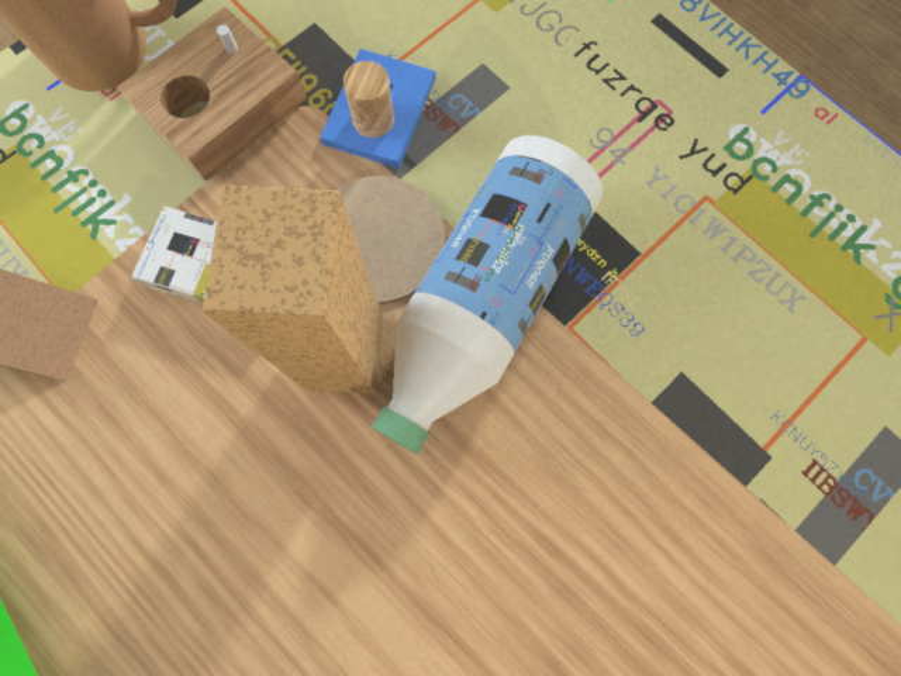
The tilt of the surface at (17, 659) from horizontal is 90 deg.
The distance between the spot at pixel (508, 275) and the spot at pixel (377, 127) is 15.2 cm.
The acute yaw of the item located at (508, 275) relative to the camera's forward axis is 28 deg.
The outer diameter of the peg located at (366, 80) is 2.8 cm.
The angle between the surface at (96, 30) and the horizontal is 89 deg.
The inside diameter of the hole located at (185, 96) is 3.2 cm.
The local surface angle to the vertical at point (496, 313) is 63 deg.
